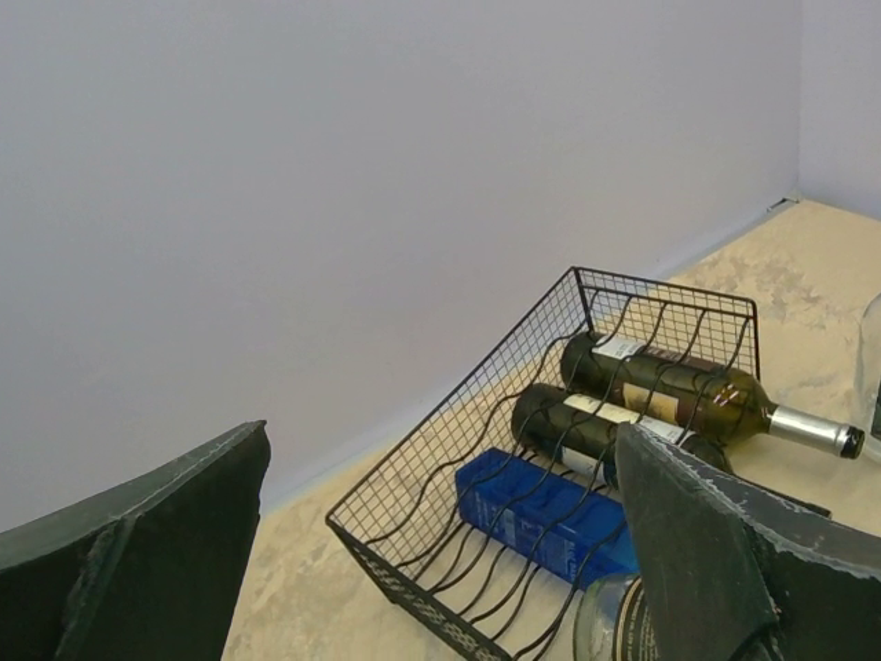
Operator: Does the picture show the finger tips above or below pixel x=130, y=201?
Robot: The finger tips appear below pixel x=130, y=201 in the picture.
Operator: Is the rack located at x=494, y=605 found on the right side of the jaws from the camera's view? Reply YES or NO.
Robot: YES
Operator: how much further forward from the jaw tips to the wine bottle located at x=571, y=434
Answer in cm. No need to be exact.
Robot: Still 23 cm.
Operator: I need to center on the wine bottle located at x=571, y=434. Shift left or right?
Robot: Right, no doubt.
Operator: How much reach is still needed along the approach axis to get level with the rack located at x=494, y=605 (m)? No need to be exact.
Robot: It's 0.09 m.
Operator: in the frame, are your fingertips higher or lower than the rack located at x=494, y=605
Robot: The fingertips are higher in the frame.
